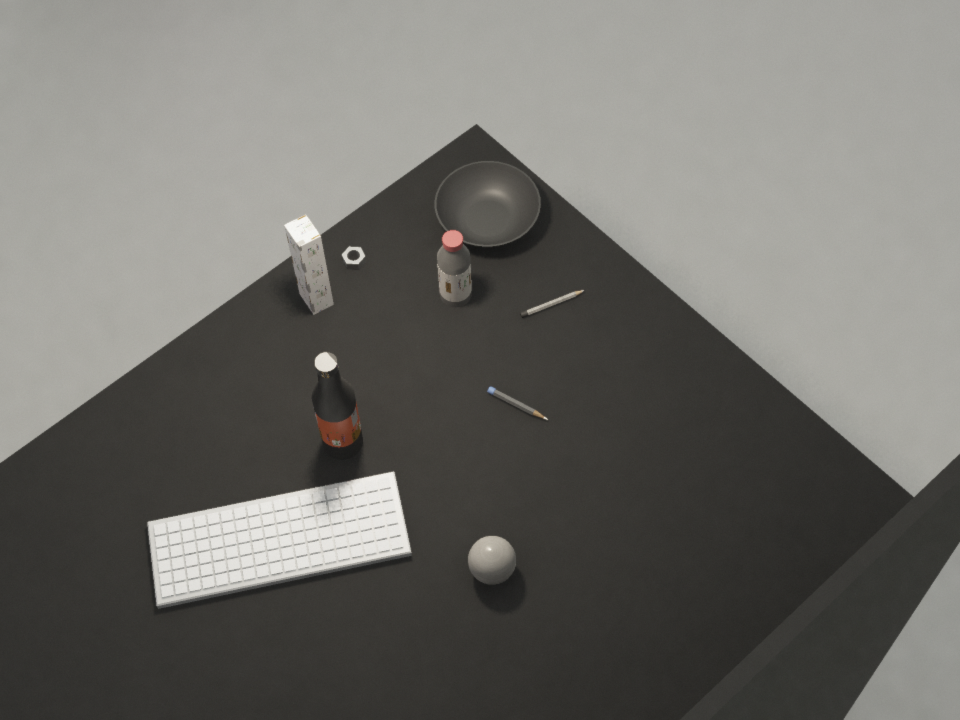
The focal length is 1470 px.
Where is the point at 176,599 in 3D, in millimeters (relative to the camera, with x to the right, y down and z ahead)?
(-419, 331, 2026)

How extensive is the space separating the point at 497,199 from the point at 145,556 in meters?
0.795

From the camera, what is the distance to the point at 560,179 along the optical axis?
3.515m

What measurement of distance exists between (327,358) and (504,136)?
172.7cm

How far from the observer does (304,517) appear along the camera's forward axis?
2.085 metres

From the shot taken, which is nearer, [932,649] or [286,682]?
[286,682]

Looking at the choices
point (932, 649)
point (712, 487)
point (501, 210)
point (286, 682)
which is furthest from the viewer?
point (932, 649)

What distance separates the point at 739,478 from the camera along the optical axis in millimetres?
2121

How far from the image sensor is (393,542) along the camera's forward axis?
2.061 metres

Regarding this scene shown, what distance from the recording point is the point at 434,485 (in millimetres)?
2124

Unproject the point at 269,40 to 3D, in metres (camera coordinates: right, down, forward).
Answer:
(-0.539, -0.818, 3.758)

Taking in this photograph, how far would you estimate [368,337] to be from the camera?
225.4 cm

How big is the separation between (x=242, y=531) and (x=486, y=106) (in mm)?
1819

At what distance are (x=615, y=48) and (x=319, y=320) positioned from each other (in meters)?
1.730

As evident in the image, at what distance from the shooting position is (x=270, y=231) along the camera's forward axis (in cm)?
345.2

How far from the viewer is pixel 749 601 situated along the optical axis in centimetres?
202.5

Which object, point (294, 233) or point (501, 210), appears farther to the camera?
point (501, 210)
